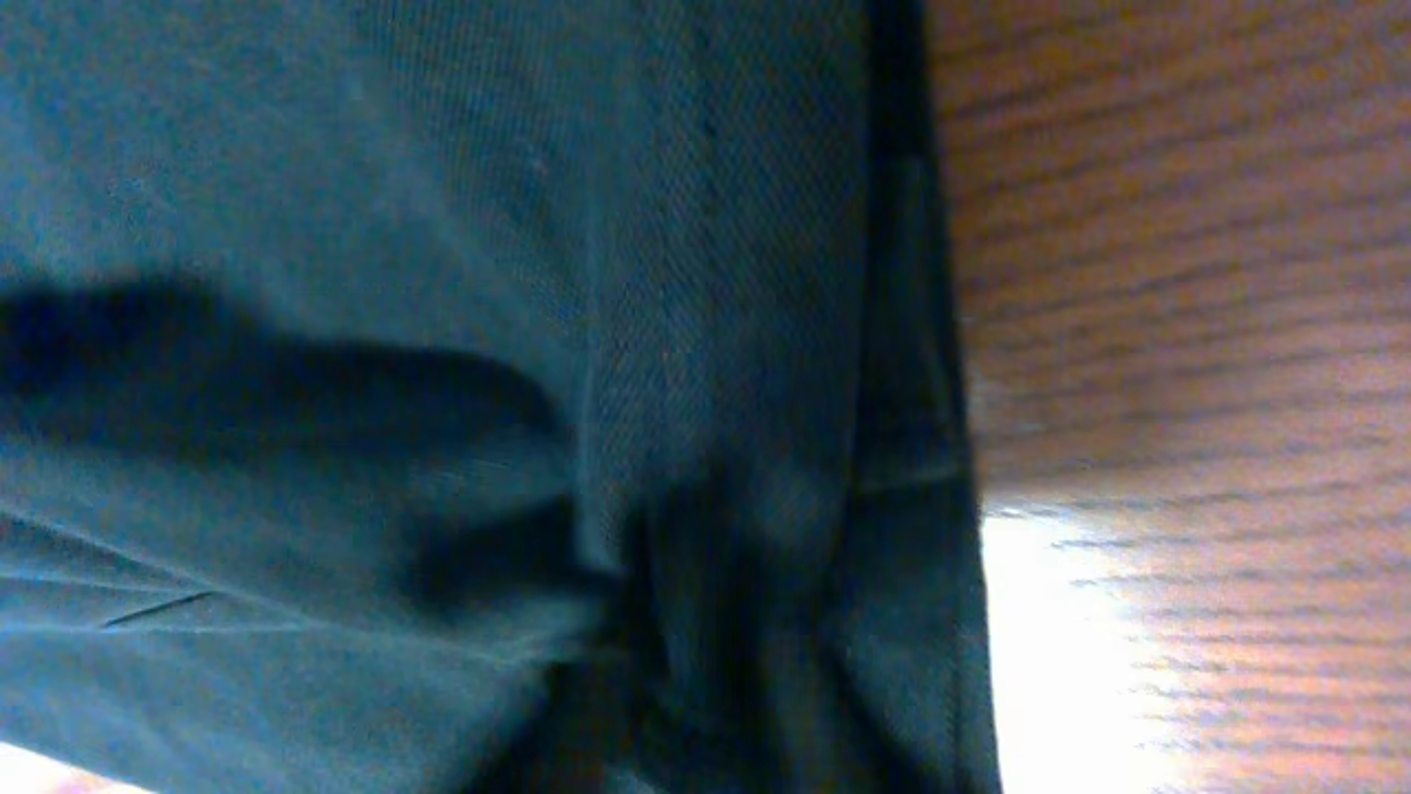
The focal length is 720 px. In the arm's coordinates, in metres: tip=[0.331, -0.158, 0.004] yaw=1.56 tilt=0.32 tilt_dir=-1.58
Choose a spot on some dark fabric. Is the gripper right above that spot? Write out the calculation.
Dark fabric: pixel (488, 499)
Where the gripper would land: (733, 577)
Error right in the image ≈ -0.036 m
Error up in the image ≈ 0.011 m
Image right, in the arm's axes = (cos(yaw), sin(yaw)) = (cos(1.56), sin(1.56)) = (0.011, 1.000)
Image up, in the arm's axes = (-sin(yaw), cos(yaw)) = (-1.000, 0.011)
Move = error right × image right + error up × image up = -0.036 × (0.011, 1.000) + 0.011 × (-1.000, 0.011) = (-0.011, -0.036) m
Target = tip + move = (0.331, -0.158) + (-0.011, -0.036) = (0.320, -0.194) m
Length of the move = √((-0.011)² + (-0.036)²) = 0.038 m
Lined up (within 0.02 m)? 0.038 ≥ 0.02, so no
